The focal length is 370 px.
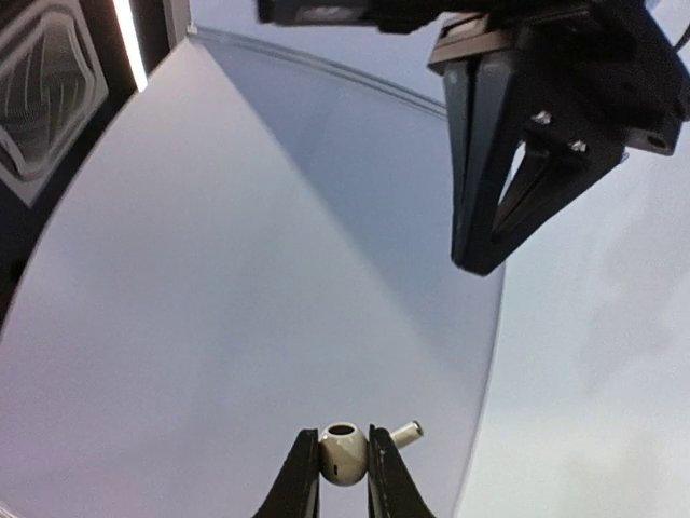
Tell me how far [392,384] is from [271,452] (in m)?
0.247

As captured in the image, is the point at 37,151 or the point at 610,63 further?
the point at 37,151

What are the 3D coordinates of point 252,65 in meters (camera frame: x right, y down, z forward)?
(-0.225, -0.474, 0.824)

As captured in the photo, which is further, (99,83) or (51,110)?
(99,83)

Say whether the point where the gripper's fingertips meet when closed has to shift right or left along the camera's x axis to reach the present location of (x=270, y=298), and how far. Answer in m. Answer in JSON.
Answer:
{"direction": "left", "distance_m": 0.128}

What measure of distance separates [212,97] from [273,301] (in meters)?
0.496

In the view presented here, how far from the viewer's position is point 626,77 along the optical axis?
0.255ft

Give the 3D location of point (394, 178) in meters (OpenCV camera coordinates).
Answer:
(0.113, -0.164, 0.785)

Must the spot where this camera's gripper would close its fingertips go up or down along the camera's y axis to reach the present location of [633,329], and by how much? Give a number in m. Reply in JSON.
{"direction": "down", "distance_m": 0.045}

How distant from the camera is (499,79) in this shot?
9.8 cm

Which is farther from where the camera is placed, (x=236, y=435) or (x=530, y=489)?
(x=236, y=435)

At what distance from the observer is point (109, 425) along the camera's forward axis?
495 mm

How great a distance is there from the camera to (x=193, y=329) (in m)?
0.589

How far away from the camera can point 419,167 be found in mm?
811

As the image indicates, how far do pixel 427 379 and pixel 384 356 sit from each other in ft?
0.314

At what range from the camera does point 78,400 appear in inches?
19.41

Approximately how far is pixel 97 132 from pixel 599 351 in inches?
108.65

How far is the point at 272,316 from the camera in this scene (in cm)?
62.8

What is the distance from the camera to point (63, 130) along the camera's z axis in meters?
1.693

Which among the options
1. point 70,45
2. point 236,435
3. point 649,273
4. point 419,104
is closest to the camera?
point 649,273

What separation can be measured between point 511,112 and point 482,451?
0.659m

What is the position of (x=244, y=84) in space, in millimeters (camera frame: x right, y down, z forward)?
(-235, -404, 795)

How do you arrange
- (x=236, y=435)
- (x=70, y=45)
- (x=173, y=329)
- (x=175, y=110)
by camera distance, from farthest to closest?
(x=70, y=45) → (x=175, y=110) → (x=173, y=329) → (x=236, y=435)

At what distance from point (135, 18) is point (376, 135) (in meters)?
2.144

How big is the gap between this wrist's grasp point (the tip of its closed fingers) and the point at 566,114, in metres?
0.119

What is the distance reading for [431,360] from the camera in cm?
66.1

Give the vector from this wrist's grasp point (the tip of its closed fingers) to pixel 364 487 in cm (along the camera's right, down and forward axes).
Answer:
(3.9, 35.6, 46.3)
